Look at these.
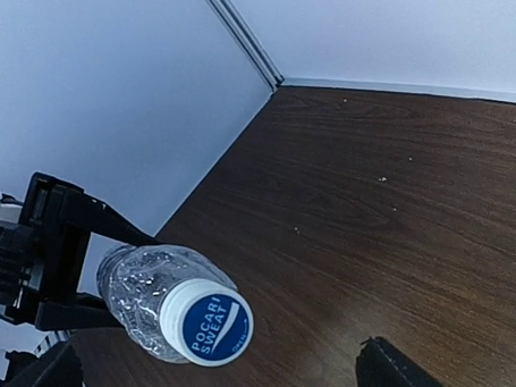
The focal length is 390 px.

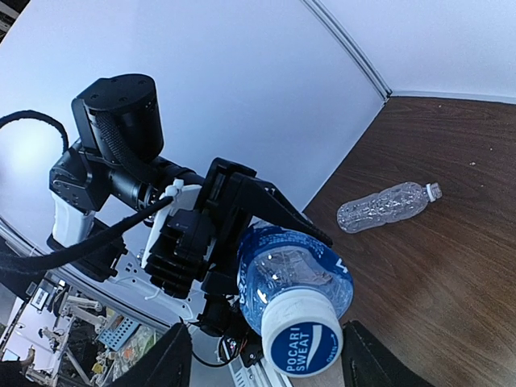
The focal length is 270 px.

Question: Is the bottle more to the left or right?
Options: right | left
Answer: right

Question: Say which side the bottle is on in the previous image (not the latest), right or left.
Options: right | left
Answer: left

